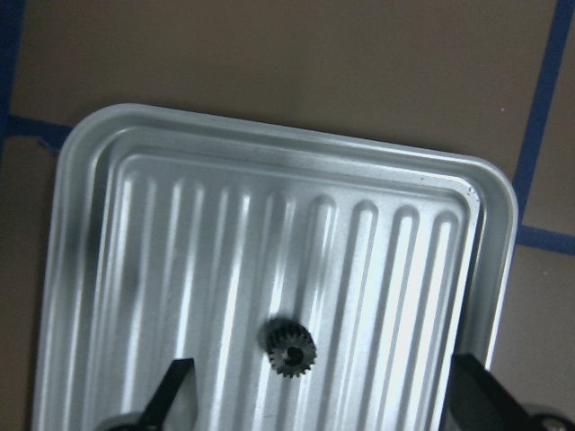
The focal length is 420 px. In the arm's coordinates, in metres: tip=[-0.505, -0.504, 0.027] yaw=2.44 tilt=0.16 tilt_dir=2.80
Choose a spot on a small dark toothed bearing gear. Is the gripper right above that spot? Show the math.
Small dark toothed bearing gear: at (289, 347)
Where the gripper would land: (307, 342)
Error right in the image ~ -0.008 m
Error up in the image ~ -0.001 m
Image right, in the arm's axes = (cos(yaw), sin(yaw)) = (cos(2.44), sin(2.44)) = (-0.764, 0.645)
Image up, in the arm's axes = (-sin(yaw), cos(yaw)) = (-0.645, -0.764)
Move = error right * image right + error up * image up = -0.008 * (-0.764, 0.645) + (-0.001) * (-0.645, -0.764) = (0.007, -0.004) m
Target = tip + move = (-0.505, -0.504) + (0.007, -0.004) = (-0.498, -0.508) m
Distance to move = sqrt(0.007**2 + (-0.004)**2) = 0.008 m
Lined up (within 0.02 m)? 0.008 < 0.02, so yes
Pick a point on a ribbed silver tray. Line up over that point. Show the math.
Ribbed silver tray: at (296, 145)
Where the gripper would land: (307, 342)
Error right in the image ~ -0.002 m
Error up in the image ~ 0.087 m
Image right, in the arm's axes = (cos(yaw), sin(yaw)) = (cos(2.44), sin(2.44)) = (-0.764, 0.645)
Image up, in the arm's axes = (-sin(yaw), cos(yaw)) = (-0.645, -0.764)
Move = error right * image right + error up * image up = -0.002 * (-0.764, 0.645) + 0.087 * (-0.645, -0.764) = (-0.055, -0.068) m
Target = tip + move = (-0.505, -0.504) + (-0.055, -0.068) = (-0.560, -0.572) m
Distance to move = sqrt((-0.055)**2 + (-0.068)**2) = 0.087 m
Already lined up (within 0.02 m)? 0.087 >= 0.02, so no
